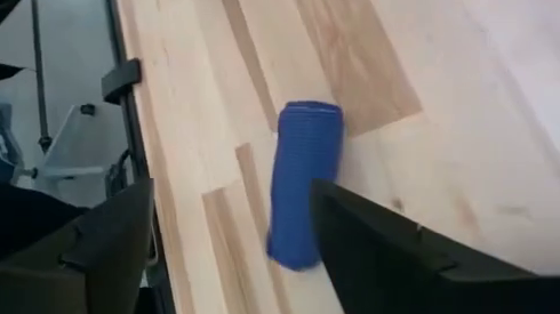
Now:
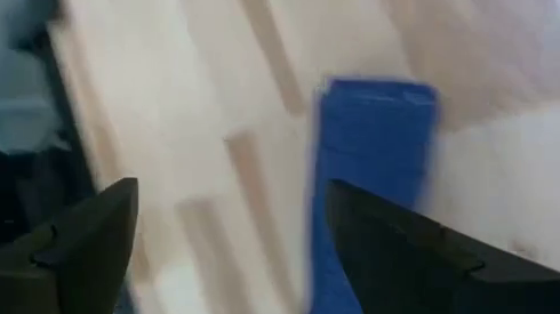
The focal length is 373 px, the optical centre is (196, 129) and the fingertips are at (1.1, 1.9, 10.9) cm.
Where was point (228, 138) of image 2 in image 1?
[237, 148]
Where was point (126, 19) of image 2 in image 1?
[179, 79]
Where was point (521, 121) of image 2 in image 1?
[389, 129]
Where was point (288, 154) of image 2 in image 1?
[270, 155]
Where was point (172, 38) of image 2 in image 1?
[206, 90]
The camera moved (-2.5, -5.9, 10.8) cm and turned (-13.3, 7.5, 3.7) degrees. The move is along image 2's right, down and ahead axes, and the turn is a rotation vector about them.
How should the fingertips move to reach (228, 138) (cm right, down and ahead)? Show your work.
Match in image 1: (237, 148)
Lens distortion: small
Without the rotation = (237, 148) rotated by (13.3, -7.5, -3.7) degrees = (186, 60)
Parallax in y = 60 - 138 = -78 px
Pixels from centre = 60 - 129 = -69 px
Depth = (focal length * move down - pixels from centre * move ahead) / parallax = (373 * (-5.9) - (-69) * 10.8) / (-78) = (-2200.7 - (-745.2)) / (-78) = -1455.5 / (-78) = 18.7 cm
Right of the camera = (x - centre x) * depth / focal length = (228 - 196) * 18.7 / 373 = 1.6 cm
Down from the camera = (y - centre y) * depth / focal length = (138 - 129) * 18.7 / 373 = 0.5 cm
Offset = (right, down, depth) - fingertips = (1.6, 0.5, 18.7) - (1.1, 1.9, 10.9) = (0.5, -1.4, 7.8) cm
Between the fingers? no
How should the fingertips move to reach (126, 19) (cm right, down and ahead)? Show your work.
Match in image 1: (179, 79)
Lens distortion: small
Without the rotation = (179, 79) rotated by (13.3, -7.5, -3.7) degrees = (120, -12)
Parallax in y = -12 - 19 = -31 px
Pixels from centre = -12 - 129 = -141 px
Depth = (focal length * move down - pixels from centre * move ahead) / parallax = (373 * (-5.9) - (-141) * 10.8) / (-31) = (-2200.7 - (-1522.8)) / (-31) = -677.9 / (-31) = 21.9 cm
Right of the camera = (x - centre x) * depth / focal length = (126 - 196) * 21.9 / 373 = -4.1 cm
Down from the camera = (y - centre y) * depth / focal length = (19 - 129) * 21.9 / 373 = -6.5 cm
Offset = (right, down, depth) - fingertips = (-4.1, -6.5, 21.9) - (1.1, 1.9, 10.9) = (-5.2, -8.4, 11.0) cm
Between the fingers? no
